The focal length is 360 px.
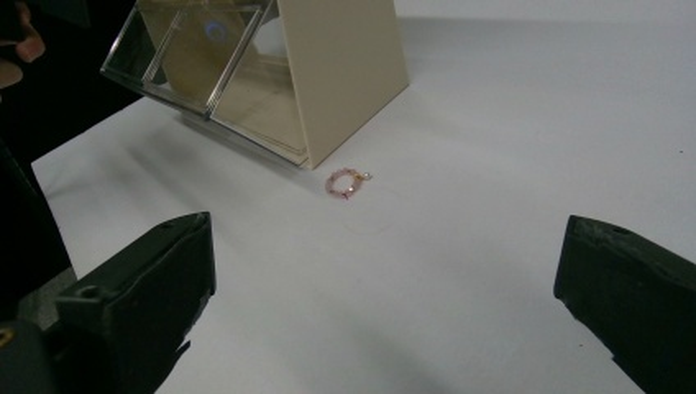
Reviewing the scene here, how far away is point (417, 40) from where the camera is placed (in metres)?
0.388

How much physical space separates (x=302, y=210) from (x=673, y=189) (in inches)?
8.29

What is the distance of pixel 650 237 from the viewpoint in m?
0.167

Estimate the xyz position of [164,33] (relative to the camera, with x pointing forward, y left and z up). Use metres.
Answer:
(0.328, 0.169, 0.151)

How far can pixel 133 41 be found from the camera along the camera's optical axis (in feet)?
1.184

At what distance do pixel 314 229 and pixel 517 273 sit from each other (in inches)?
4.88

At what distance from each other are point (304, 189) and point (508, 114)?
160mm

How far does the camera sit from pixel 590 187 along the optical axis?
196 mm

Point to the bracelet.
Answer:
(347, 183)

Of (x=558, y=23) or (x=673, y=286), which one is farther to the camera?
(x=558, y=23)

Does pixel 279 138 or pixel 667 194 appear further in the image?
pixel 279 138

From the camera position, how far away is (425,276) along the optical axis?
18.8cm

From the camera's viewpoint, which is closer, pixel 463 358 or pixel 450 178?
pixel 463 358

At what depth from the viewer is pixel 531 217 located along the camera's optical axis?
194 millimetres

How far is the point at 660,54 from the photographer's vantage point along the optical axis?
25.6 centimetres

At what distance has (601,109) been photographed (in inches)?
9.26

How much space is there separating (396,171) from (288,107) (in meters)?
0.160

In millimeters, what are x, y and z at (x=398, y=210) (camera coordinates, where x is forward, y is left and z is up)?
(226, -32, -9)
